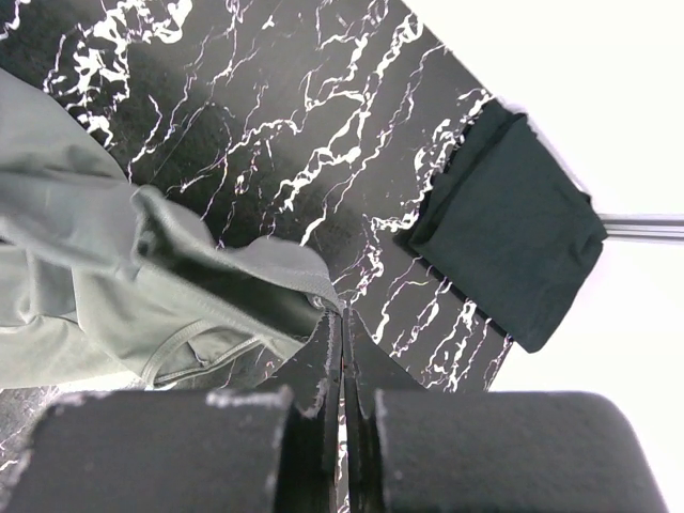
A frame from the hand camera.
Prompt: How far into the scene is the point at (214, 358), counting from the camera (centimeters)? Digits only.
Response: 41.2

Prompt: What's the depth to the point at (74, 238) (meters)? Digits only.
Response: 0.315

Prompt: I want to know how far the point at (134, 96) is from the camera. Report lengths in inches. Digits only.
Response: 15.3

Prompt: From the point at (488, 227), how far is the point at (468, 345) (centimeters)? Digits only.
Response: 16.7

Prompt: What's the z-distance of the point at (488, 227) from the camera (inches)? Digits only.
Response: 20.7

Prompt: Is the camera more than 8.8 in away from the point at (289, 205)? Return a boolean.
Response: true

